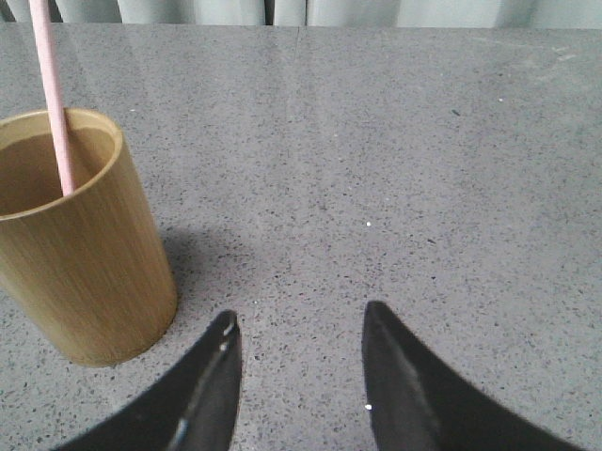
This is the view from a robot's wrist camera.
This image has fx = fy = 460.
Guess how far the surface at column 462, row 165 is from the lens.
Looks like 399 mm.
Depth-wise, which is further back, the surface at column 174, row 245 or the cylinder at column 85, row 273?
Probably the surface at column 174, row 245.
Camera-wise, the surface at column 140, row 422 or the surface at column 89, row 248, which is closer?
That would be the surface at column 140, row 422.
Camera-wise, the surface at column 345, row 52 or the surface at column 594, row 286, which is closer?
Pretty sure it's the surface at column 594, row 286.
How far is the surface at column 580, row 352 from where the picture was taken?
That's 277 mm.
